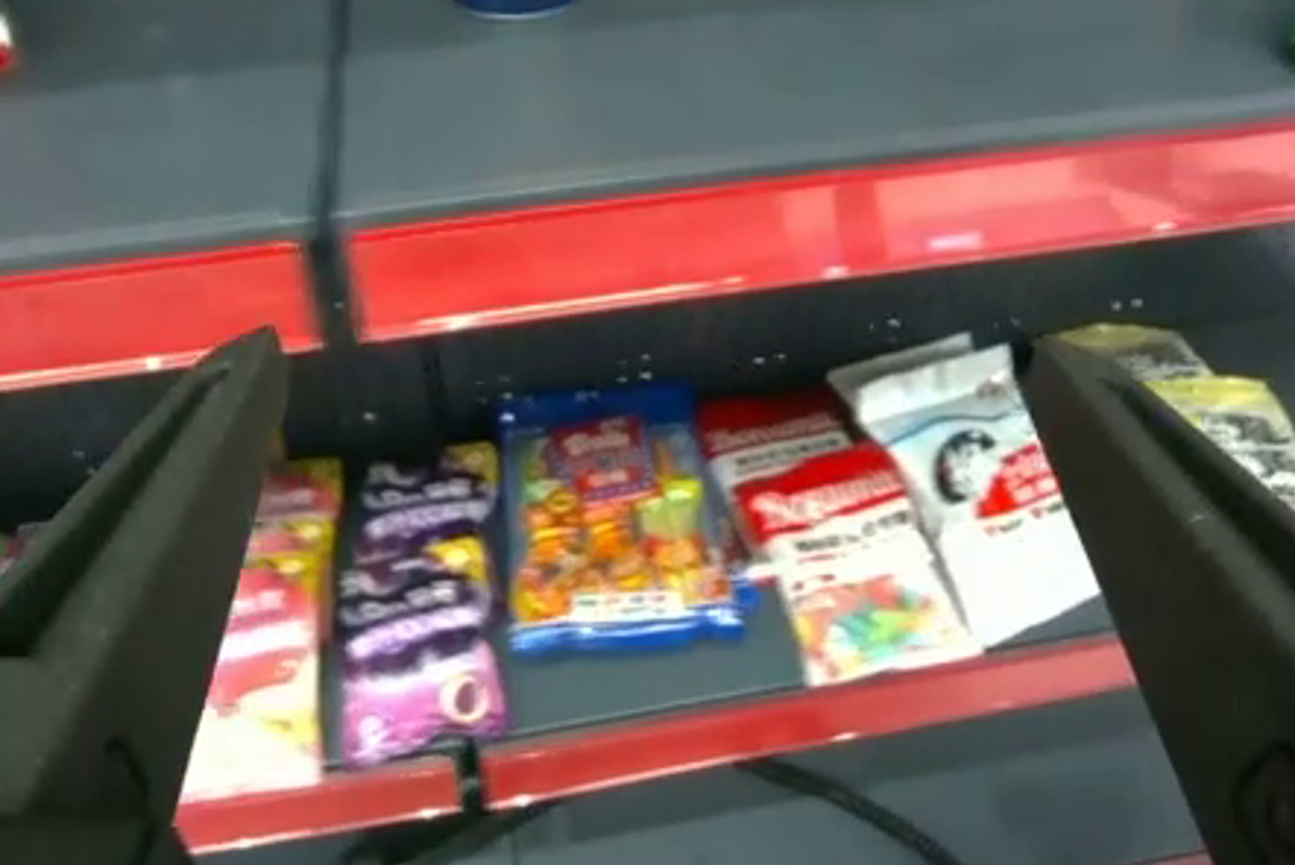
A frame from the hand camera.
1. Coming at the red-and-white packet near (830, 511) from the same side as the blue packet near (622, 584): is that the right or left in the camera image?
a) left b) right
a
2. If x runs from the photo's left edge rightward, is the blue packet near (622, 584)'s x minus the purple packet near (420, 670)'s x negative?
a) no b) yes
a
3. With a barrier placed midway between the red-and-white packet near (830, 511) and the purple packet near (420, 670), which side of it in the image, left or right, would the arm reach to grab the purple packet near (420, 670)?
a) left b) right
a
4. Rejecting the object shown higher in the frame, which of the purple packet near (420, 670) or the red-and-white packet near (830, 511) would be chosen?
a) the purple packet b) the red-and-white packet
a
